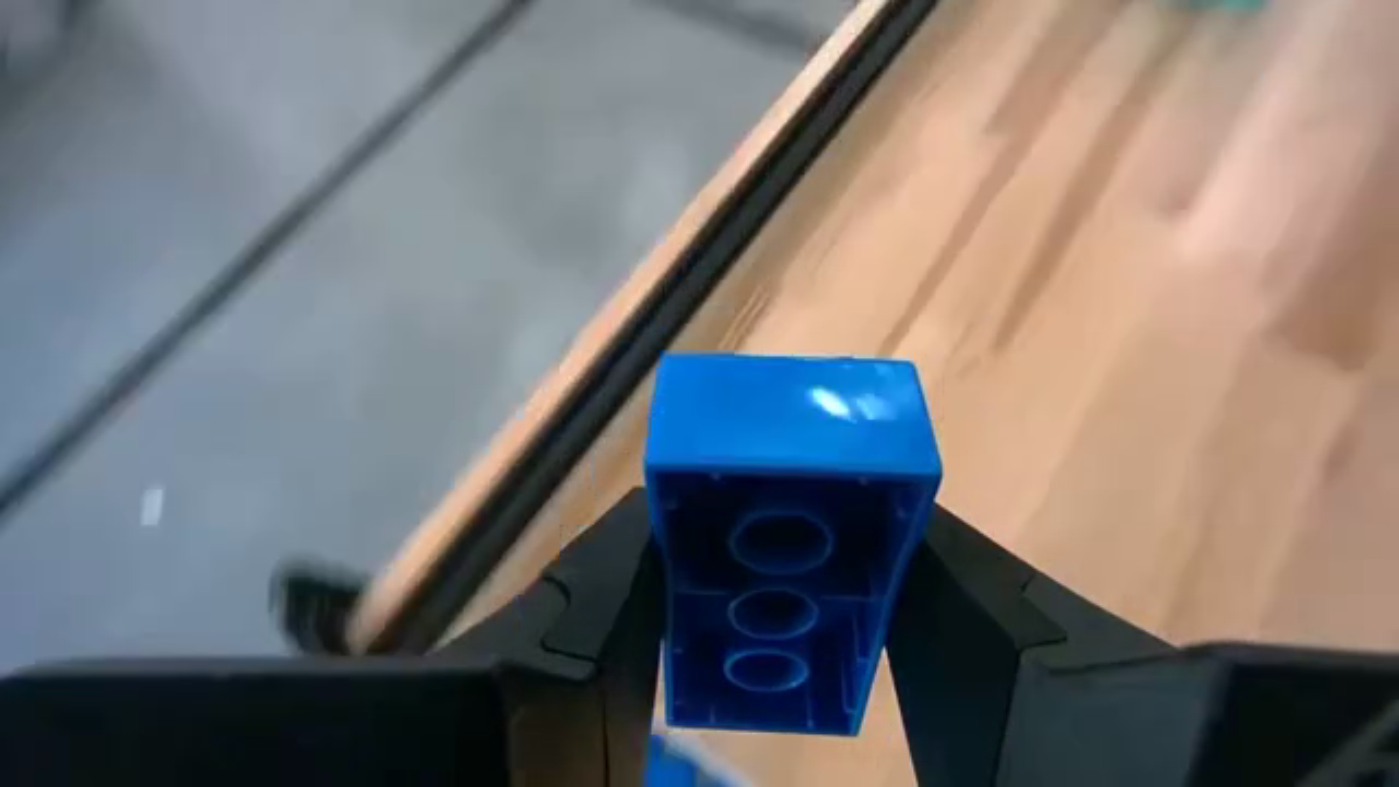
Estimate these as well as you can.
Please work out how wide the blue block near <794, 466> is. Something like 2.9 centimeters.
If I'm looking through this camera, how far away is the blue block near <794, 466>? 7.4 centimeters, roughly.
